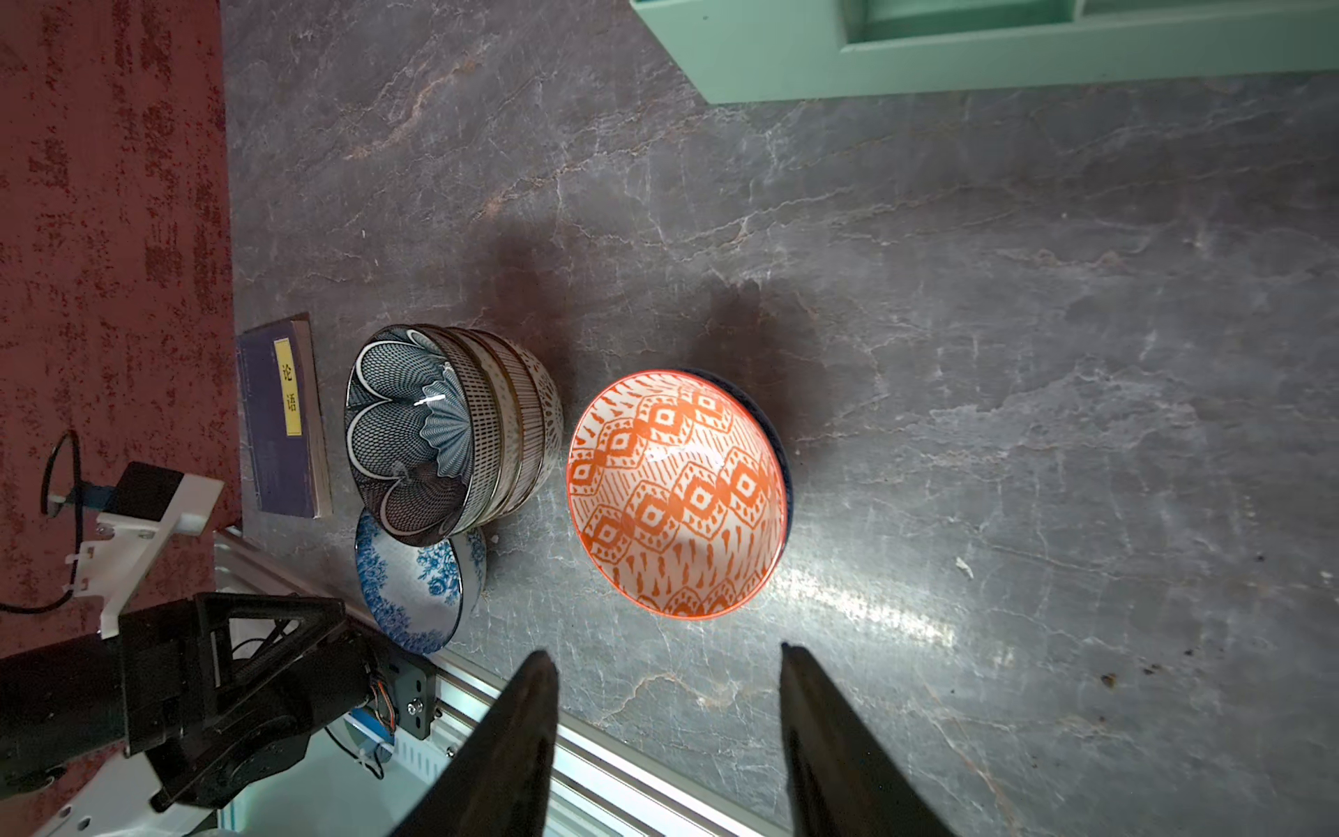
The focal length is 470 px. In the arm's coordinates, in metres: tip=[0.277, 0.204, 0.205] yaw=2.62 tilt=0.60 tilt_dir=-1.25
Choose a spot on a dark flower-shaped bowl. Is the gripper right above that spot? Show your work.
Dark flower-shaped bowl: pixel (405, 434)
Where the gripper would land: (793, 515)
Offset right in the image ≈ -0.243 m
Offset up in the image ≈ 0.019 m
Image right, in the arm's axes = (cos(yaw), sin(yaw)) = (cos(2.62), sin(2.62)) = (-0.867, 0.498)
Image up, in the arm's axes = (-sin(yaw), cos(yaw)) = (-0.498, -0.867)
Move = offset right × image right + offset up × image up = -0.243 × (-0.867, 0.498) + 0.019 × (-0.498, -0.867) = (0.201, -0.137) m
New position = tip + move = (0.277, 0.204) + (0.201, -0.137) = (0.478, 0.067) m
Distance to move = √(0.201² + (-0.137)²) = 0.243 m
Lined up (within 0.02 m)? 0.243 ≥ 0.02, so no
